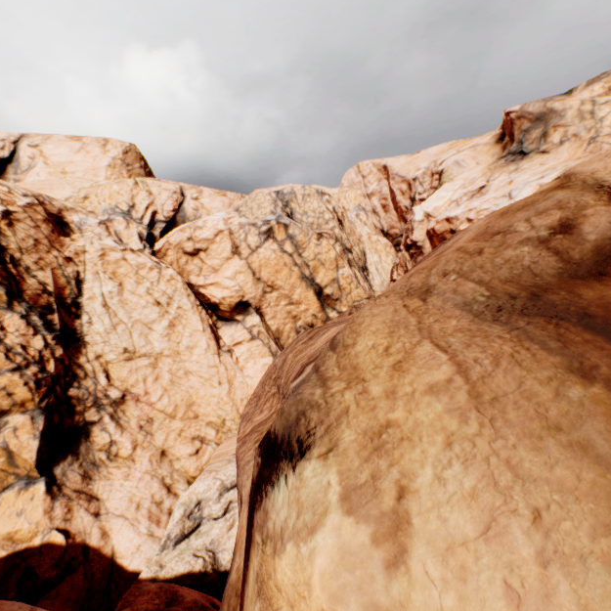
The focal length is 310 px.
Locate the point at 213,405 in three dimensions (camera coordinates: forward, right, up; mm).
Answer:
(23243, -6826, -7419)

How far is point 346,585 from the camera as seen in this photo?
5.25 ft

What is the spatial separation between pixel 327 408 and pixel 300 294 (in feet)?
94.0

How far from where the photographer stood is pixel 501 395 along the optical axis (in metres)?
2.10

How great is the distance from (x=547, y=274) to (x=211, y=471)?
62.8 feet

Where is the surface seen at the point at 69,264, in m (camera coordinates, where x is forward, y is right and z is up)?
(20.82, -15.64, 2.72)

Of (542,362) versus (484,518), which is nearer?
(484,518)

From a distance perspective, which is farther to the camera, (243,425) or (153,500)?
(153,500)

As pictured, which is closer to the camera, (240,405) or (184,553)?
(184,553)

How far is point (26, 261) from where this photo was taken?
18.4 m

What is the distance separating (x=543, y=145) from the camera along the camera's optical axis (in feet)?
91.0

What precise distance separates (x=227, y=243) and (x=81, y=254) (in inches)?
452

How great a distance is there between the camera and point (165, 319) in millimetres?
24579

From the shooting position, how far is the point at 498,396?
2.10m

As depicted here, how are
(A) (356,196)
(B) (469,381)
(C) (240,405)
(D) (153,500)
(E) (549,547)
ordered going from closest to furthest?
(E) (549,547) < (B) (469,381) < (D) (153,500) < (C) (240,405) < (A) (356,196)

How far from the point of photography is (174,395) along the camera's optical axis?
21972 millimetres

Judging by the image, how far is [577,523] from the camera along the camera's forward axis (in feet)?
4.82

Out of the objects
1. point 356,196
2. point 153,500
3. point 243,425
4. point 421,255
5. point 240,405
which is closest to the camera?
point 243,425

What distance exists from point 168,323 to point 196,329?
84.7 inches

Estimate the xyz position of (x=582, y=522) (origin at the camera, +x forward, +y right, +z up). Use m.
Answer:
(1.47, 1.30, -1.02)

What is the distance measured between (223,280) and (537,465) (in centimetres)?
2799

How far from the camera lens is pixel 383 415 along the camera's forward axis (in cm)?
228

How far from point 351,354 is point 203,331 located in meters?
24.5
